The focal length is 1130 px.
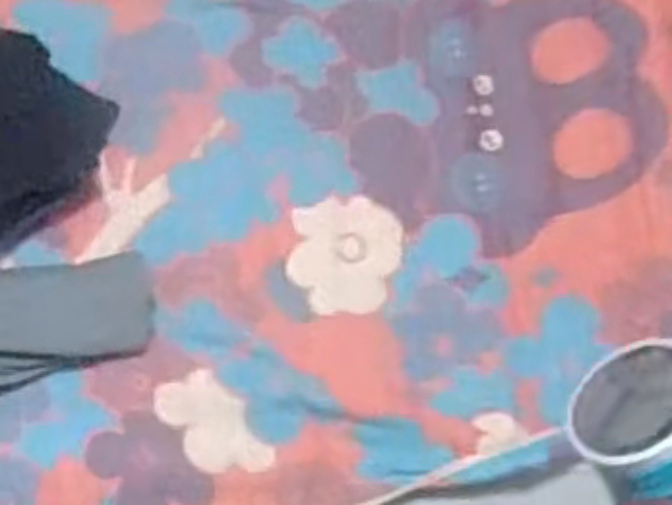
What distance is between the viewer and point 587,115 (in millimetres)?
1006

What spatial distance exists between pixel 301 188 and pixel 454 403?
208 mm

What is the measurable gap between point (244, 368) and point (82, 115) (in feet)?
0.815

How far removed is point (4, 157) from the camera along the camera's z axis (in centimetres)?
87.1

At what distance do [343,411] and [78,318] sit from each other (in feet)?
0.701

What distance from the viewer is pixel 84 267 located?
865 millimetres

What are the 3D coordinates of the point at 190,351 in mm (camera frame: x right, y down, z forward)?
(-112, 76, 860)

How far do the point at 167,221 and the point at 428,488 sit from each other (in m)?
0.288

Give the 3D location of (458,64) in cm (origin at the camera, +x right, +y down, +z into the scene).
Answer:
(10.1, -16.0, 100.0)

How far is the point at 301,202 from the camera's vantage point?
921 millimetres

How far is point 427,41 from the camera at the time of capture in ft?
3.279

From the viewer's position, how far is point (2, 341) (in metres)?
0.823

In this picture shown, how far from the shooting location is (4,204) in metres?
0.859

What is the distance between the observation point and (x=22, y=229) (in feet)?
2.817

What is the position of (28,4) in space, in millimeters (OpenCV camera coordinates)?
(-260, -211, 937)

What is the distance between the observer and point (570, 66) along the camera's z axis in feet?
3.359

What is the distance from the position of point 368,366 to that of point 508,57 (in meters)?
0.311
